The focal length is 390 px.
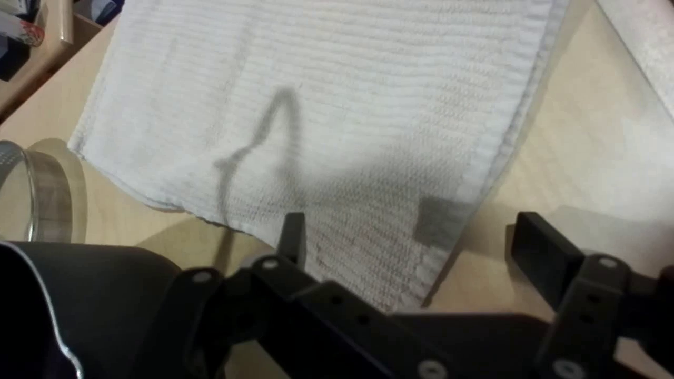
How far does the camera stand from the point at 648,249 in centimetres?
14.7

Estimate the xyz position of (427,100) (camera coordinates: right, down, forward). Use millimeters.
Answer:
(44, -45, 192)

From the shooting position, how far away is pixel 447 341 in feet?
0.287

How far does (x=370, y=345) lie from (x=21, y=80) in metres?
1.569

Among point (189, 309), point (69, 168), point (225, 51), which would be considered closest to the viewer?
point (189, 309)

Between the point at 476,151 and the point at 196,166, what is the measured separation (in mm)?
183

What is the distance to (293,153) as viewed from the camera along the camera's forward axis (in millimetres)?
230

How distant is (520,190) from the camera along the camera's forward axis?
17.2 cm

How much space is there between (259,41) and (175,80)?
0.274ft

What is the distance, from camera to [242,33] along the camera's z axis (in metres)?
0.273

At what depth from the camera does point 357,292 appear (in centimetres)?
19.4

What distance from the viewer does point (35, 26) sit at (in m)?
1.199

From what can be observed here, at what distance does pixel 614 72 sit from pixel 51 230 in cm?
40.7

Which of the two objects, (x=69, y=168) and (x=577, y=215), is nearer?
(x=577, y=215)

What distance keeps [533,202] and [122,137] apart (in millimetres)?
310

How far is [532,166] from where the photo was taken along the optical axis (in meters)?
0.172

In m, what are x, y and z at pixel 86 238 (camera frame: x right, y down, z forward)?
(-0.217, 0.041, 0.333)

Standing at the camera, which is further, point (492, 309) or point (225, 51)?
point (225, 51)

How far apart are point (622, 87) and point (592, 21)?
3.4 centimetres

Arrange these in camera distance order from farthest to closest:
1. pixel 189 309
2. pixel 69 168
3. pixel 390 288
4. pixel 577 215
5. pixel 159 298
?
1. pixel 69 168
2. pixel 159 298
3. pixel 390 288
4. pixel 577 215
5. pixel 189 309

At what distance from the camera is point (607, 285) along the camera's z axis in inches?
4.23

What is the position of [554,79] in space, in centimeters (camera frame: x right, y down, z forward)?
(9.7, -5.0, 17.4)

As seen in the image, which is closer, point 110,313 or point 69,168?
point 110,313
